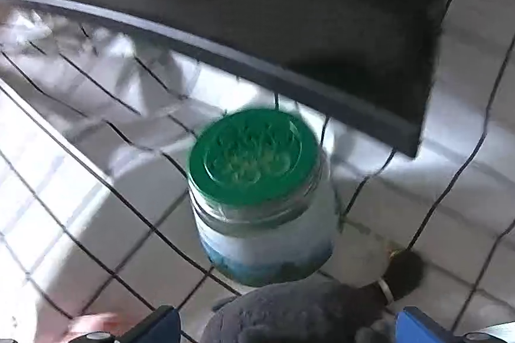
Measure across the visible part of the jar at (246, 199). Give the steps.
True size ≈ 6.8 cm
Edges: (193, 210), (330, 182)
Size in pixels = √((330 - 193)² + (210 - 182)²) = 140 px
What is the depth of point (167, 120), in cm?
31.1
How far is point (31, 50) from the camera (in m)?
0.38
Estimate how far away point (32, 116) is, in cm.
29.3
